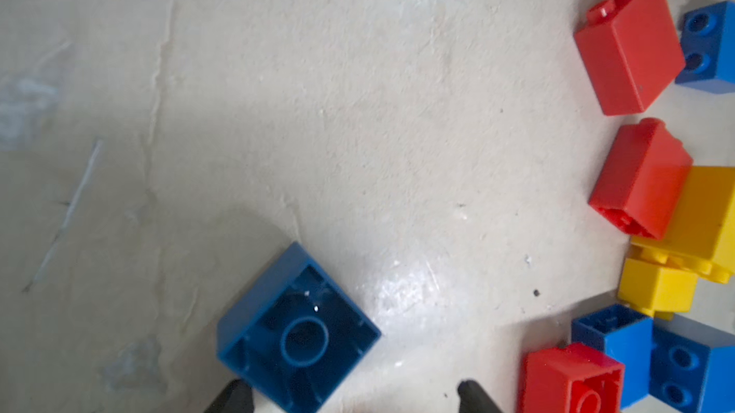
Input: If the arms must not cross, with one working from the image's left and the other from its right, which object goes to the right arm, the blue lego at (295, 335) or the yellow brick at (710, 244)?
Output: the yellow brick
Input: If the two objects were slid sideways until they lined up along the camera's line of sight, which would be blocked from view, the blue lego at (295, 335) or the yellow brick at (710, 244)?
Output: the yellow brick
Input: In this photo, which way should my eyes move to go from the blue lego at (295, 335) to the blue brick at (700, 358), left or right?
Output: right
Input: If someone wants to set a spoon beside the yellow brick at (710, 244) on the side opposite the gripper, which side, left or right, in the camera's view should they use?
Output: right
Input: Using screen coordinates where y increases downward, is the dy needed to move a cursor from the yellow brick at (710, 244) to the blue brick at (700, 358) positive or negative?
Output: positive
